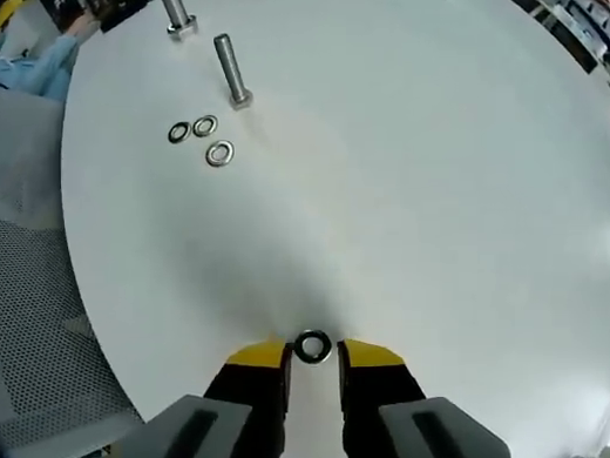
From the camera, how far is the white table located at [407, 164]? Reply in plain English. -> The scene depth at the white table located at [407, 164] is 0.145 m.
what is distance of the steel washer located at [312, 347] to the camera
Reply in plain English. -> The distance from the camera to the steel washer located at [312, 347] is 0.122 m.
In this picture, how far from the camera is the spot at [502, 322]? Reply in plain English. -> The spot at [502, 322] is at a depth of 0.119 m.
